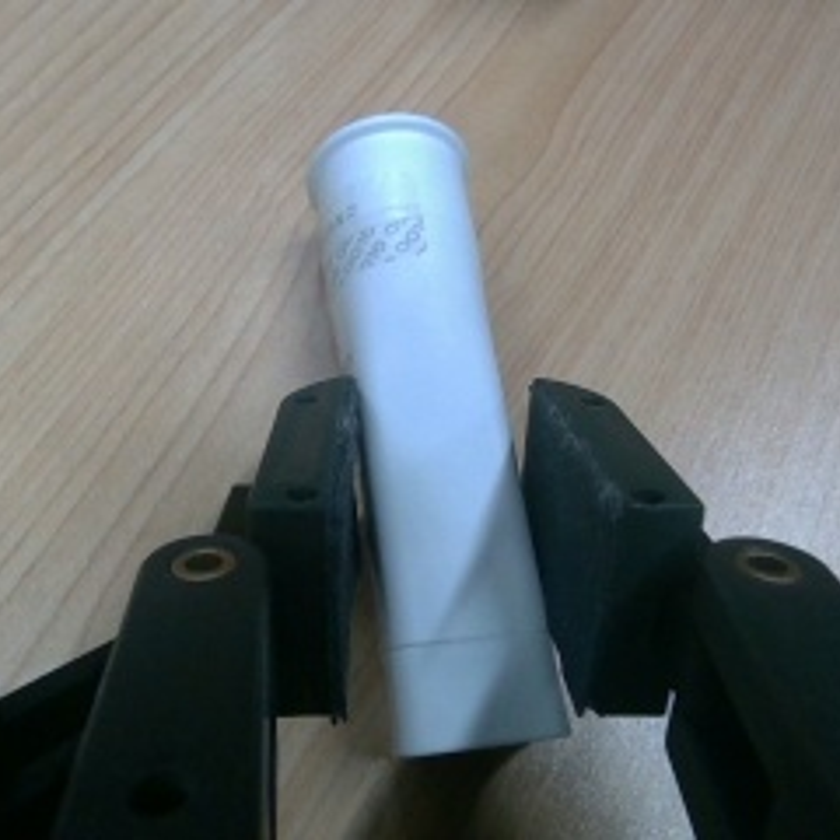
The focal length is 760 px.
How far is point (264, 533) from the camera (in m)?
0.074
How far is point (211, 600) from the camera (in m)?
0.067
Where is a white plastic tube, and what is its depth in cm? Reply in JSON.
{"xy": [477, 691], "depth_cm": 8.0}
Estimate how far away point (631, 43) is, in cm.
16.0
